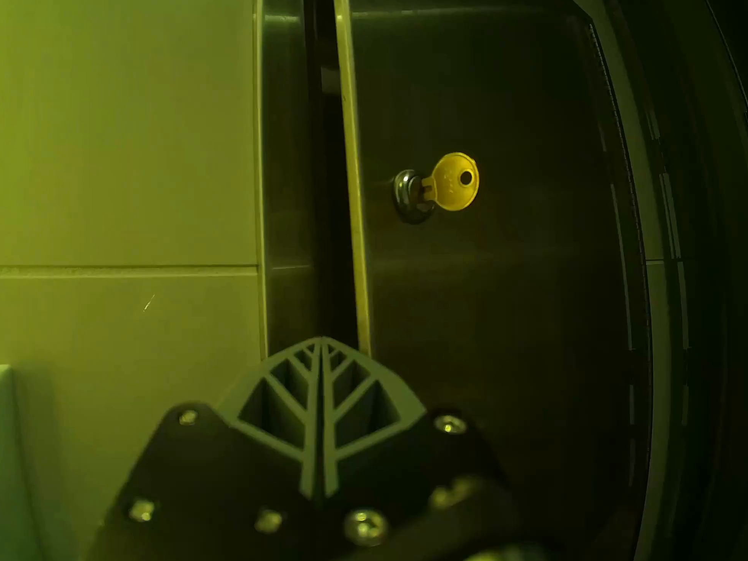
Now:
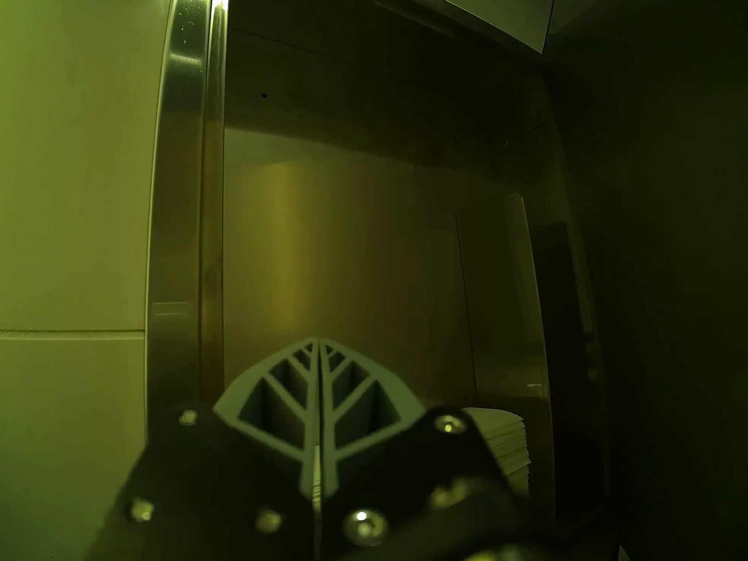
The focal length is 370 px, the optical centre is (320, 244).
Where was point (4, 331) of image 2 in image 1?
[90, 269]
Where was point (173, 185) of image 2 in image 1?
[280, 104]
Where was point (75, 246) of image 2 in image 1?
[176, 167]
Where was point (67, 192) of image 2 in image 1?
[161, 103]
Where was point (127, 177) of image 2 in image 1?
[228, 92]
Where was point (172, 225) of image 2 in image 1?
[282, 149]
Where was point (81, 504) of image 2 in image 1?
hidden
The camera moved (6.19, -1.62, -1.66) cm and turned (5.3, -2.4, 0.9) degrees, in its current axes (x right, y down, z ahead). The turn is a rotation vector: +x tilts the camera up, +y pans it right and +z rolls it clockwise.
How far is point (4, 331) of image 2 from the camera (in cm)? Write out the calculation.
Match in image 1: (90, 269)
Lens distortion: too large to triangulate
Estimated depth ≈ 13.8 cm
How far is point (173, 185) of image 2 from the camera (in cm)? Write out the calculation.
Match in image 1: (280, 104)
Lens distortion: small
Corrected for the turn = (280, 104) rotated by (-5.3, 2.4, -0.9) degrees = (295, 143)
Parallax in x = 295 − 173 = 122 px
Pixels from centre = 295 − 320 = -25 px
Depth = (focal length × move right − pixels from centre × move ahead) ÷ parallax = (370 × 6.19 − (-25) × (-1.66)) ÷ 122 = (2290.3 − 41.5) ÷ 122 = 2248.8 ÷ 122 = 18.4 cm
